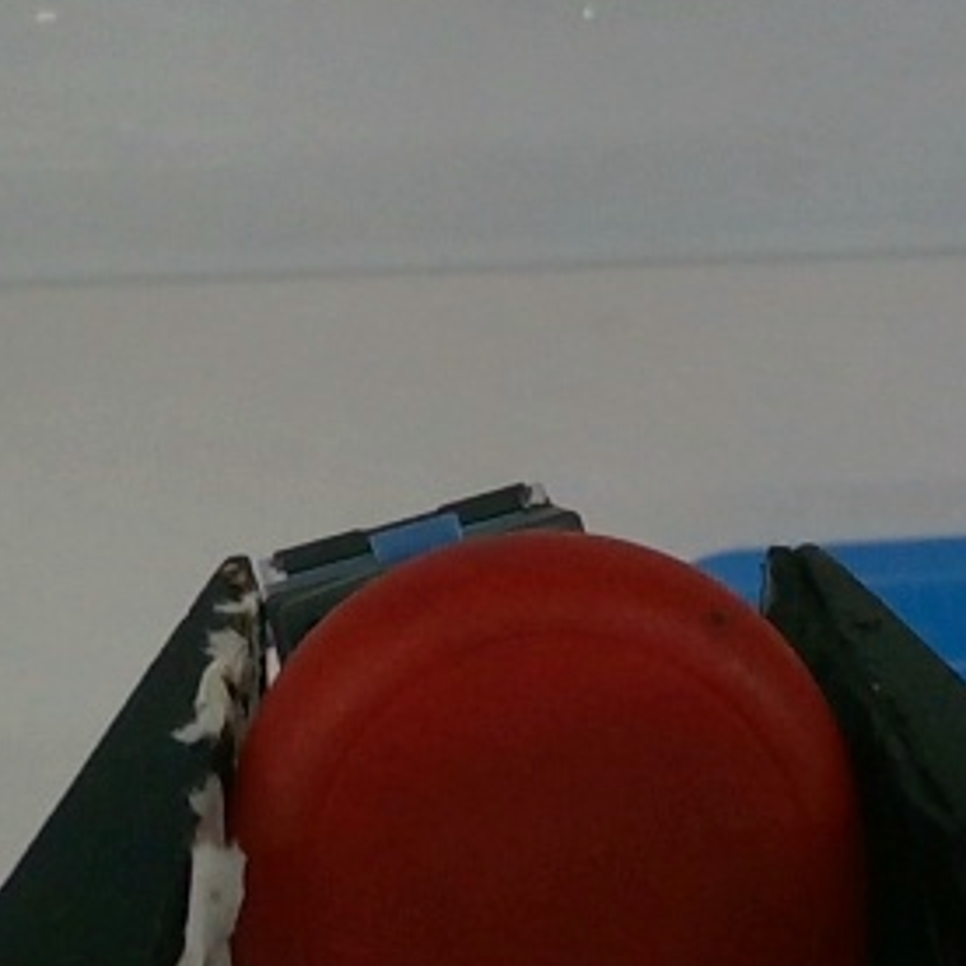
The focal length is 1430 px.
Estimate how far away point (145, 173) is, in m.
0.510
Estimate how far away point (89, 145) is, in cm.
50.5
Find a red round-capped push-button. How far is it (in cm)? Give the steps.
Pixel: (547, 824)
Edges: (236, 815), (855, 815)
Apparent span = 855 − 236 = 619 px
True span ≈ 3.5 cm
Distance from the camera = focal length × true span / apparent span = 1430 × 3.5 / 619 = 8.1 cm
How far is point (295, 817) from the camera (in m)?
0.078
